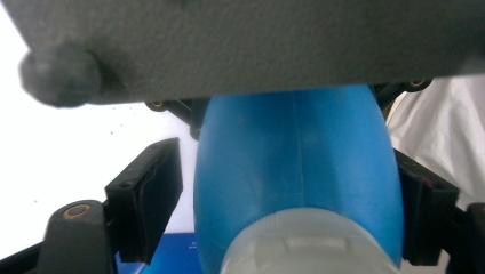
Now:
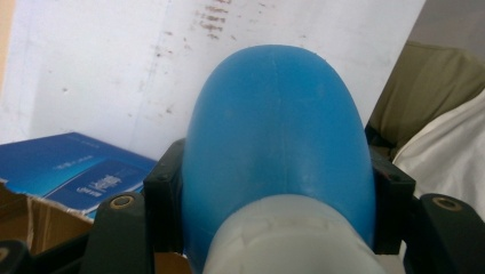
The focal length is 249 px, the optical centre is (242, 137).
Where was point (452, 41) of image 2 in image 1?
out of view
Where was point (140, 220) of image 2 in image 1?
on the gripper
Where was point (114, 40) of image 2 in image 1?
[64, 133]
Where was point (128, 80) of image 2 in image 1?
[92, 165]
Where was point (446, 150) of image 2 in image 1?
[426, 107]
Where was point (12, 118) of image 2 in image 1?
out of view
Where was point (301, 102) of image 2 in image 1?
moved
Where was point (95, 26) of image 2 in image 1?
[41, 128]
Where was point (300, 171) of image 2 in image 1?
moved
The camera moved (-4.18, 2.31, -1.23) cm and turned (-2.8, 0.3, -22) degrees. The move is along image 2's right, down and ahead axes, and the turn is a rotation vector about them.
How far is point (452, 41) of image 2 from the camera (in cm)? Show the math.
Match in image 1: out of view, so can't triangulate
Estimated depth ≈ 80.9 cm
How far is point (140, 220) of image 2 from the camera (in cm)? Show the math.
Match in image 1: it moves with the camera, so can't triangulate
Estimated depth ≈ 6.3 cm
